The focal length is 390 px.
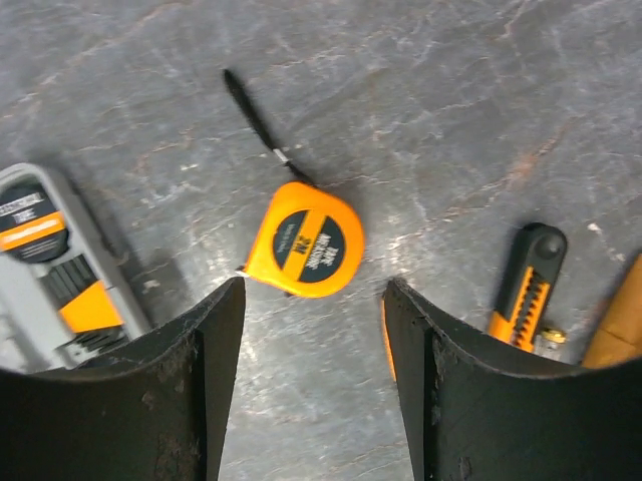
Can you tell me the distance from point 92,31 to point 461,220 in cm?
23.5

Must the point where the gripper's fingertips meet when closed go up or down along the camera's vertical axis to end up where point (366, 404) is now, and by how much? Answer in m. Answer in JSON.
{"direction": "down", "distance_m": 0.087}

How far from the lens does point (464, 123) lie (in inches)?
8.66

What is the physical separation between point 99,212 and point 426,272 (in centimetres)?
20.0

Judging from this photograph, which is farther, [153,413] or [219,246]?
[219,246]

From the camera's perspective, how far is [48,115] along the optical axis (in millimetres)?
226

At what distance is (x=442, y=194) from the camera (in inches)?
8.94

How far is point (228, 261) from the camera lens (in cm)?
23.8

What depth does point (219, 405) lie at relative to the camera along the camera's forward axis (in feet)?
0.363

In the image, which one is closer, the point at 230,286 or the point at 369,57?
the point at 230,286

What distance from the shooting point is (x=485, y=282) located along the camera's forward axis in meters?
0.235

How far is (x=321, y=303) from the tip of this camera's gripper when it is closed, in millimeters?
94

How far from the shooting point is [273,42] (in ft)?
0.708

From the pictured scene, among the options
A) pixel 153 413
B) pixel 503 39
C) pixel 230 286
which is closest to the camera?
pixel 153 413

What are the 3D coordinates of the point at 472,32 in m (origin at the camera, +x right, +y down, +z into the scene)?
(0.083, -0.114, 0.212)

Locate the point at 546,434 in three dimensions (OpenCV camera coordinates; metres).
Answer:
(0.030, 0.026, 0.052)

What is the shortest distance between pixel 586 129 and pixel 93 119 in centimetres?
28.1

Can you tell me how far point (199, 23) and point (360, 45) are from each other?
3.54 inches

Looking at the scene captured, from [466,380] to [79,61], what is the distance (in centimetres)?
25.5

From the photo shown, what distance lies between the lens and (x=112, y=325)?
0.751 feet

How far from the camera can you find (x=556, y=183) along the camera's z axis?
224 millimetres

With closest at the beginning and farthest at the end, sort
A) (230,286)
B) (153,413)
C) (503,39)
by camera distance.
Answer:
(153,413), (230,286), (503,39)

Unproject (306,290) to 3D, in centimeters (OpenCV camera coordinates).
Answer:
(-0.7, 2.7, 21.8)

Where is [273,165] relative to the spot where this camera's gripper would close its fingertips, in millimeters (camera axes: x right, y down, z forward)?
(-24, -62, 78)

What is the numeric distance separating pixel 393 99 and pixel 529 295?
0.440 feet

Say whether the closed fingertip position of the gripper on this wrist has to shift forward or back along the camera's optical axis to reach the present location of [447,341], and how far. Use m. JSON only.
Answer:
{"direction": "back", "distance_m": 0.062}
